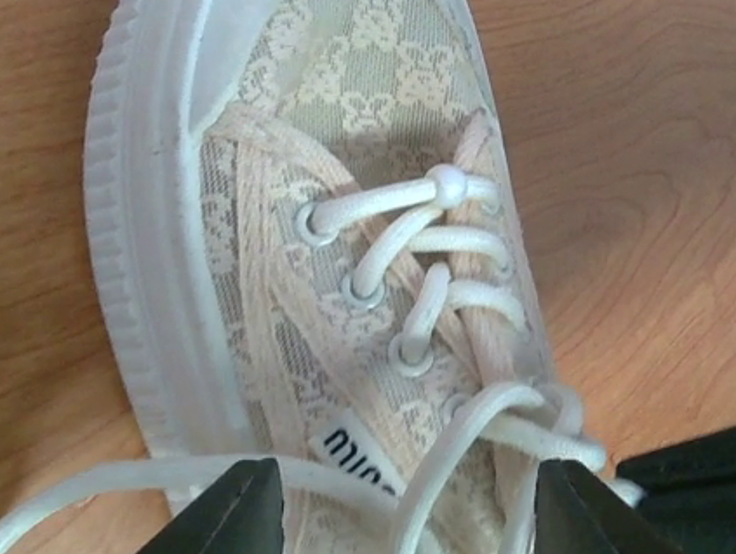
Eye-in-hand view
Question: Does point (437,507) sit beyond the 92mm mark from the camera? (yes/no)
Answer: yes

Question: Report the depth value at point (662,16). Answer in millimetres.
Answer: roughly 300mm

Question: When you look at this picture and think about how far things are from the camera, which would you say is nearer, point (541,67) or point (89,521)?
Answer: point (89,521)

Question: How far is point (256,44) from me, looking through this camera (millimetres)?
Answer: roughly 133mm

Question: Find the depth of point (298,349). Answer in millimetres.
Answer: roughly 130mm

